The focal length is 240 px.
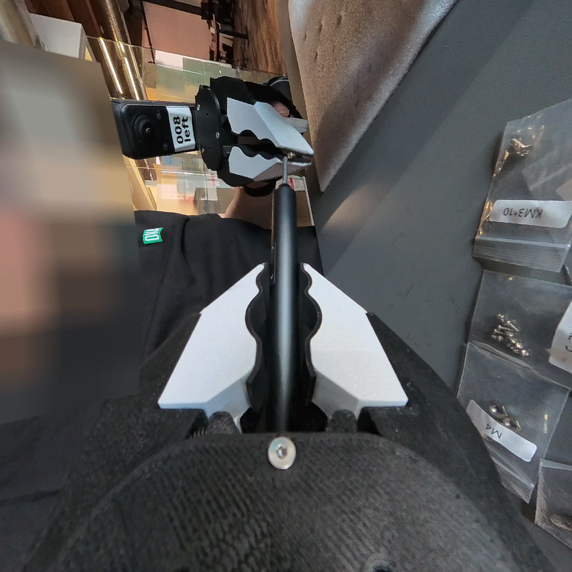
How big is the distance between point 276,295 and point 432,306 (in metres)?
0.107

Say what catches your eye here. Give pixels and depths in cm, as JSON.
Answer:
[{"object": "black screwdriver", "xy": [283, 294], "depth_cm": 12.7}, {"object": "screw", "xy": [289, 155], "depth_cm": 18.4}]

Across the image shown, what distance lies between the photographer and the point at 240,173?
0.236m

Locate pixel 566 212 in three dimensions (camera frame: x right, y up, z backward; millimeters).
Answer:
(110, 29, -94)

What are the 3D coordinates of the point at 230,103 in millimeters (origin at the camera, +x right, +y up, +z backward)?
(-50, 163, -214)

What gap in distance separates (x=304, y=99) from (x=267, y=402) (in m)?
0.389

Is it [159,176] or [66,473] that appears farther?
[159,176]

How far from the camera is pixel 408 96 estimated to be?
0.547ft

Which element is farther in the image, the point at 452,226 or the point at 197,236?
the point at 197,236

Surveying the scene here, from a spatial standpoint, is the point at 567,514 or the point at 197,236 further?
the point at 197,236

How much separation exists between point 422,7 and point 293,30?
0.283 metres

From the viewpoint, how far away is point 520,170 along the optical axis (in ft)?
0.356

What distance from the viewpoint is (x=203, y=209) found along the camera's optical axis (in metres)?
2.609

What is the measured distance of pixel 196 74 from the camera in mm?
3035

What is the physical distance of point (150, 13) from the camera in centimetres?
464.2

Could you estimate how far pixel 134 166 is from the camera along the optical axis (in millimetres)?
3993

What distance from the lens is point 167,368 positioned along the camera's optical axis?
0.239 ft

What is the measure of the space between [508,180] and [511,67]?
50mm
